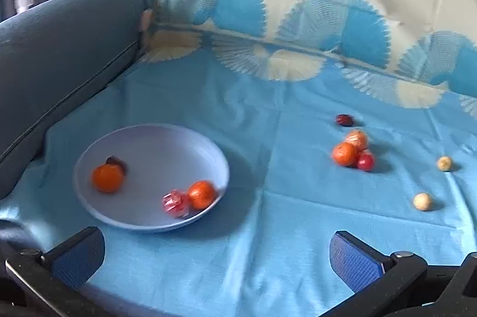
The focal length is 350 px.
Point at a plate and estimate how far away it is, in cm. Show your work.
Position in the image: (216, 155)
Opposite edges: (73, 178), (229, 178)
Apparent span = 229 - 73 = 156 px
Physical span ~ 19.7 cm
Distance = focal length * physical span / apparent span = 350 * 19.7 / 156 = 44.2 cm
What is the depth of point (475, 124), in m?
0.615
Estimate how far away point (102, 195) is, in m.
0.409
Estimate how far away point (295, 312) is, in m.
0.313
